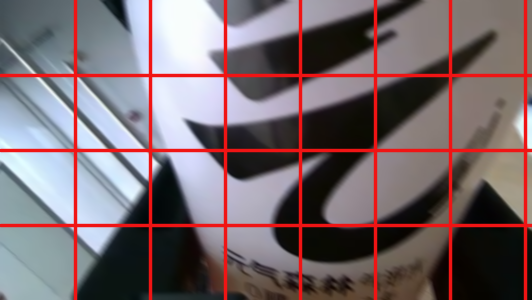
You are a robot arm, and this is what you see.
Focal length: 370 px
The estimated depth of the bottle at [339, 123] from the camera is five centimetres.
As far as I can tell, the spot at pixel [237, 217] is seven centimetres from the camera.
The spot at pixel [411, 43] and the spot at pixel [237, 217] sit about four centimetres from each other.
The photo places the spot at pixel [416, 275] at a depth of eight centimetres.
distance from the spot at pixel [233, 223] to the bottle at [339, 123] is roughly three centimetres
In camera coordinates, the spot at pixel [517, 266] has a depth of seven centimetres.
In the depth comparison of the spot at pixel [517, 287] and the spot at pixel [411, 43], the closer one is the spot at pixel [411, 43].
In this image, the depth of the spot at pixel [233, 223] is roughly seven centimetres.
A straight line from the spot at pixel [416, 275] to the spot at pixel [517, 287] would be two centimetres long.
